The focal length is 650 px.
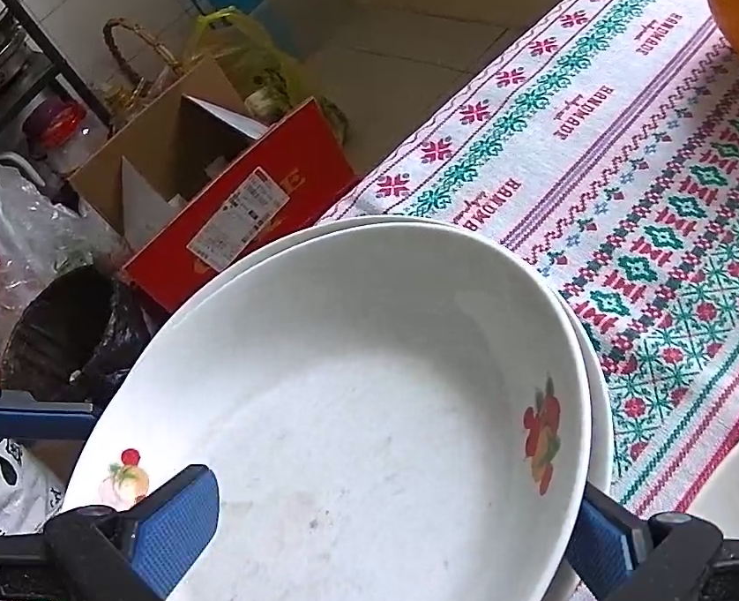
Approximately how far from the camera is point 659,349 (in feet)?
0.663

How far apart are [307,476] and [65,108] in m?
1.378

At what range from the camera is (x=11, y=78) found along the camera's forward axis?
123.0 cm

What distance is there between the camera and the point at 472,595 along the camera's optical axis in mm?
136

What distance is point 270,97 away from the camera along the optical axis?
1.200m

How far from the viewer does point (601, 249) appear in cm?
23.5

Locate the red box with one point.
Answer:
[249, 216]

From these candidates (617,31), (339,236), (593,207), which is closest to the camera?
(339,236)

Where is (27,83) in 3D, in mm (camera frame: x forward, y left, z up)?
(1206, 723, 464)

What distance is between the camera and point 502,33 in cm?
132.5

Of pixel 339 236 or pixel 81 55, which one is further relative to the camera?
pixel 81 55

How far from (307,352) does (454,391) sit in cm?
6.6

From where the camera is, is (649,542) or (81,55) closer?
(649,542)

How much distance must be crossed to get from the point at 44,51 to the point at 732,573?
139.9cm

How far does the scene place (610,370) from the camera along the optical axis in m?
0.207

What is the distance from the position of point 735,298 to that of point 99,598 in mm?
210

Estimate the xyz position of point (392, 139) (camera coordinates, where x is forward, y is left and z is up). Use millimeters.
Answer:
(1268, -45, 315)

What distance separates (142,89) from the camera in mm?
1229
